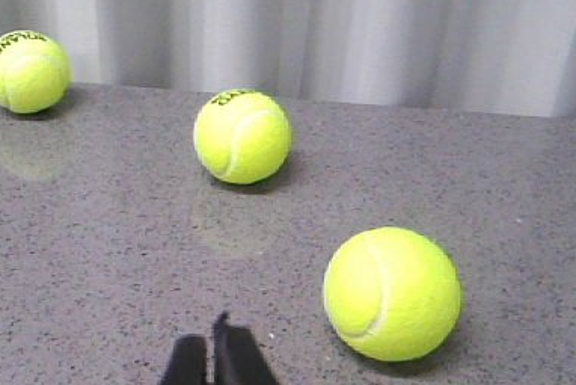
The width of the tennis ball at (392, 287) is 6.6 cm.
